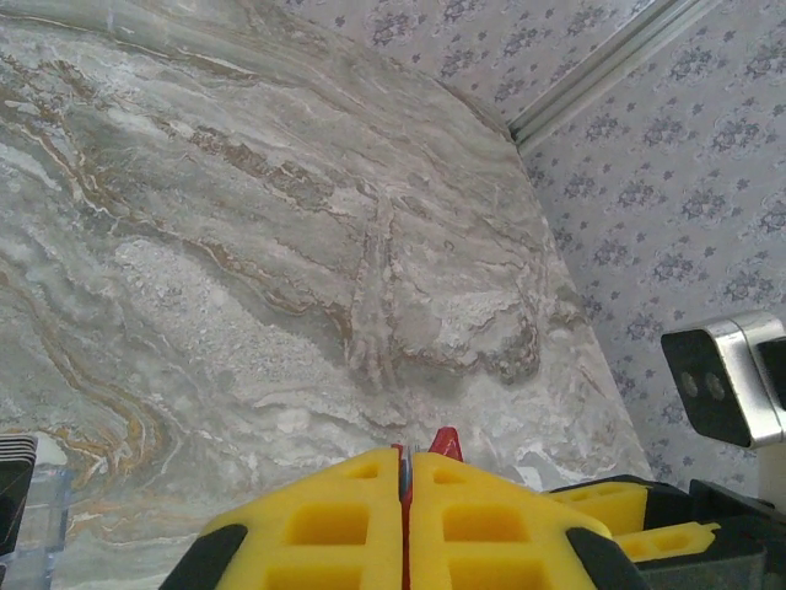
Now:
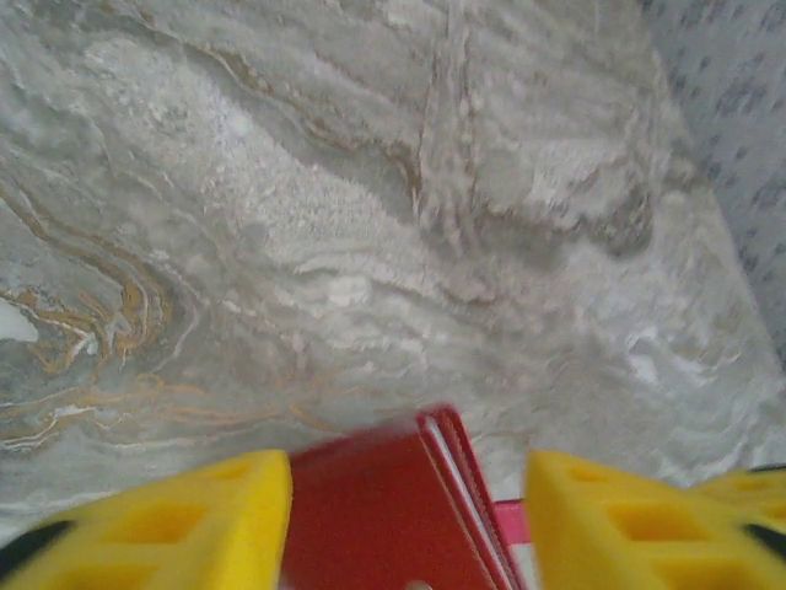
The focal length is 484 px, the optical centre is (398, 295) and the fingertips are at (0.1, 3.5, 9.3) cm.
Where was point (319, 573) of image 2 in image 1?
out of view
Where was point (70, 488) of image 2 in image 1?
[80, 577]
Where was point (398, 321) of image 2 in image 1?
[329, 443]
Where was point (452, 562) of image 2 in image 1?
out of view
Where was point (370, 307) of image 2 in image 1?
[308, 433]
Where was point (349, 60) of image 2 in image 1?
[301, 243]
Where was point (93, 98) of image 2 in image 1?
[118, 284]
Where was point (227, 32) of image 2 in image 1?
[214, 229]
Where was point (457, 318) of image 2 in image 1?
[376, 440]
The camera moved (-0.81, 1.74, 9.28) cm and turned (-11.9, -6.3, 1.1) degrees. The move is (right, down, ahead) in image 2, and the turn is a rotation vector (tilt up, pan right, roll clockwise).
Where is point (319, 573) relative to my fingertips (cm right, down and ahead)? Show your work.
In image 1: out of view, so can't triangulate
Depth by eye ≈ 15.2 cm
Right of the camera = (x − centre x) × depth ÷ focal length = (319 − 398) × 15.2 ÷ 484 = -2.5 cm
Down from the camera = (y − centre y) × depth ÷ focal length = (573 − 295) × 15.2 ÷ 484 = 8.7 cm
From the fingertips = (right, down, depth) − fingertips = (-2.5, 8.7, 15.2) − (0.1, 3.5, 9.3) = (-2.6, 5.2, 5.9) cm
Between the fingers? no
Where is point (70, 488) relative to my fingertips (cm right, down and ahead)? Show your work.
In image 1: (80, 577)
Lens distortion: small
Corrected for the turn = (80, 577) rotated by (11.9, 6.3, -1.1) degrees = (178, 448)
Parallax in x = 178 − 70 = 108 px
Pixels from centre = 178 − 398 = -220 px
Depth = (focal length × move right − pixels from centre × move ahead) ÷ parallax = (484 × (-0.81) − (-220) × 9.28) ÷ 108 = (-392.04 − (-2041.6)) ÷ 108 = 1649.56 ÷ 108 = 15.3 cm
Right of the camera ≈ -10.5 cm
Down from the camera ≈ 6.2 cm
From the fingertips = (right, down, depth) − fingertips = (-10.5, 6.2, 15.3) − (0.1, 3.5, 9.3) = (-10.6, 2.7, 6.0) cm
Between the fingers? no
